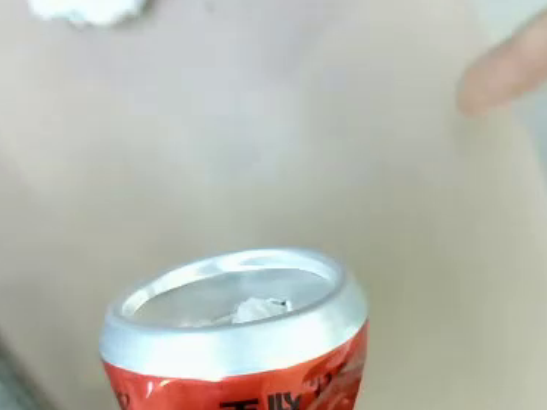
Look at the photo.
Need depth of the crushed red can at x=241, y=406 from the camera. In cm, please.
It's about 8.2 cm away.
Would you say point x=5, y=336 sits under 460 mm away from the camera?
yes
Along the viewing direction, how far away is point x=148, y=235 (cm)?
Maybe 23.0 cm.
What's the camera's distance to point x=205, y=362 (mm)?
It's about 82 mm away.
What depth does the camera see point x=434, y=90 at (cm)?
Approximately 21.7 cm.
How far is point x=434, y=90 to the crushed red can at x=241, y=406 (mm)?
Looks like 173 mm.
